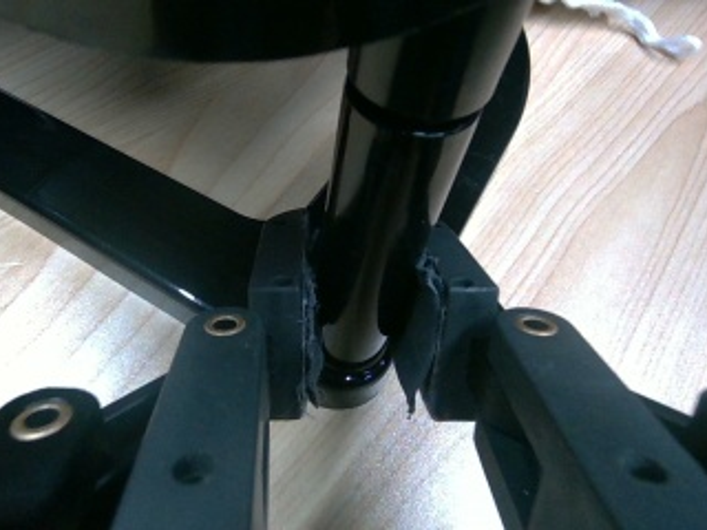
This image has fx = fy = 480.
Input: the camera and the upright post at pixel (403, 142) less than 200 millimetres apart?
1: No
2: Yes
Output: 2
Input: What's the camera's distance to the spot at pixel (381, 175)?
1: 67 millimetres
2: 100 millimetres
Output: 1
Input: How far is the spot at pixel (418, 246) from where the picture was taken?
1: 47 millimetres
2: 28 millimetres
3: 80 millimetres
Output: 3
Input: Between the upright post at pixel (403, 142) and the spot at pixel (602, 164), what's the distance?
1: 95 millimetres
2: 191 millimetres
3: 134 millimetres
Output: 3
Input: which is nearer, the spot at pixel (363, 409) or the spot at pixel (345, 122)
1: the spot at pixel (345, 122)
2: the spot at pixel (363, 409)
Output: 1
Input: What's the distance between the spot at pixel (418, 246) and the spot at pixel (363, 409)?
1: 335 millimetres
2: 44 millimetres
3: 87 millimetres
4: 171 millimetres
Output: 2
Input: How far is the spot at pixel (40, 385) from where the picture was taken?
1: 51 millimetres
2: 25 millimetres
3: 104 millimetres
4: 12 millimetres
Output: 3
